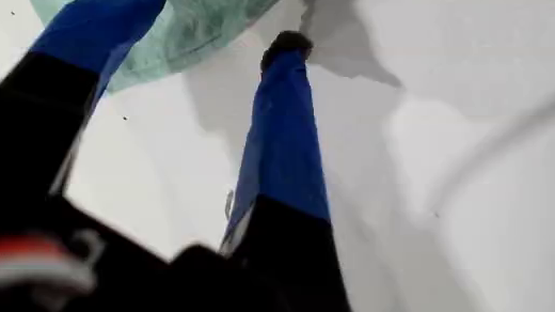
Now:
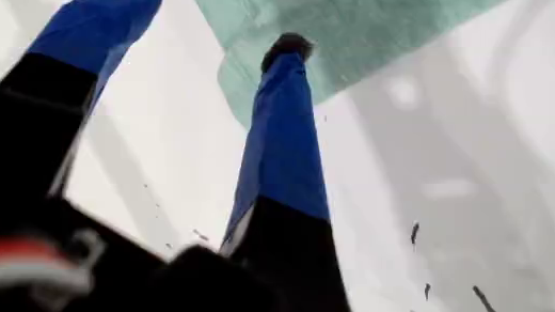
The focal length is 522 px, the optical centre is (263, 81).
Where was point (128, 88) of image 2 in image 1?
out of view
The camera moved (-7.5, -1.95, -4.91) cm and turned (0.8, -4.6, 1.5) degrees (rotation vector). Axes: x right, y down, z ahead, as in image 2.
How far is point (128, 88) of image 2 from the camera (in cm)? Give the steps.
In image 1: out of view, so can't triangulate
Depth by eye ≈ 31.0 cm
